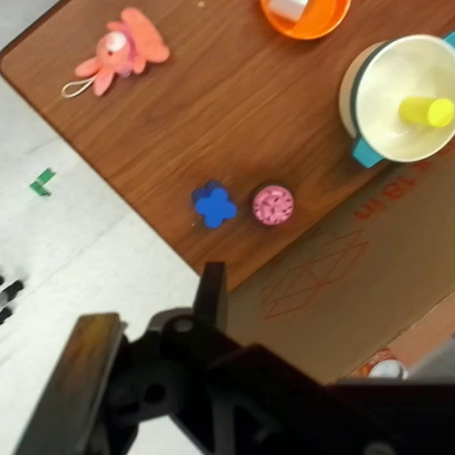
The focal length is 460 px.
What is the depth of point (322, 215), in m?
0.547
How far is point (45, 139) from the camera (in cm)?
112.0
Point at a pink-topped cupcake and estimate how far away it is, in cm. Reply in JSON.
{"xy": [272, 198], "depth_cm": 48.2}
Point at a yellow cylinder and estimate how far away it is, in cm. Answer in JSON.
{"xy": [424, 111], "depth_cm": 47.8}
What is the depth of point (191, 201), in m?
0.509
